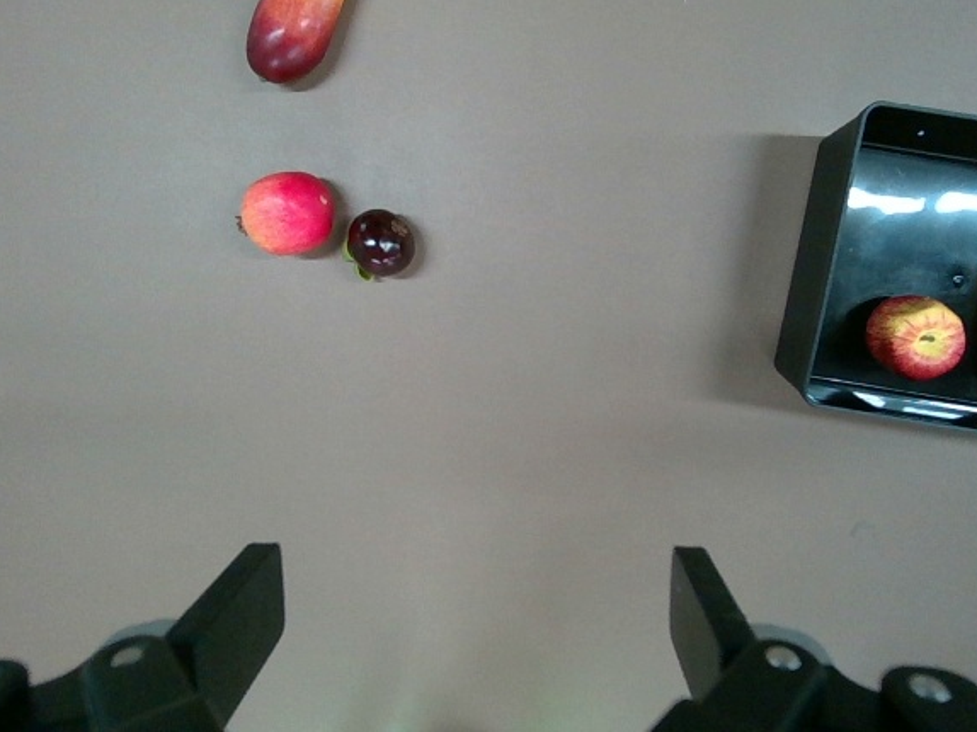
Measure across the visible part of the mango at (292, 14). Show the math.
Physical size ≈ 6.4 cm
Edges: (258, 3), (334, 28)
Size in pixels = √((334 − 258)² + (28 − 3)²) = 80 px
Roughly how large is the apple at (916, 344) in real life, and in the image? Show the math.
Physical size ≈ 7.2 cm
Edges: (916, 295), (916, 378)
Size in pixels = 378 − 295 = 83 px
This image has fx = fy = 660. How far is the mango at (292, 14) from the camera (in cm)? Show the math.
Distance from the camera = focal length × physical size / size in pixels = 660 × 6.4 / 80 = 52.8 cm
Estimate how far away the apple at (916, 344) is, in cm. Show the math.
Distance from the camera = focal length × physical size / size in pixels = 660 × 7.2 / 83 = 57.3 cm
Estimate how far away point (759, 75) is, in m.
0.592
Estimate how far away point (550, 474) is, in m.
0.650
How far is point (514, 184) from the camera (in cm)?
61.5
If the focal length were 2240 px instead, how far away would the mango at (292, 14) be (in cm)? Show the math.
Distance from the camera = focal length × physical size / size in pixels = 2240 × 6.4 / 80 = 179.2 cm
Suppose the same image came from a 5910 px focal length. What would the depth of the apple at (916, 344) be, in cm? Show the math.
Distance from the camera = focal length × physical size / size in pixels = 5910 × 7.2 / 83 = 512.7 cm
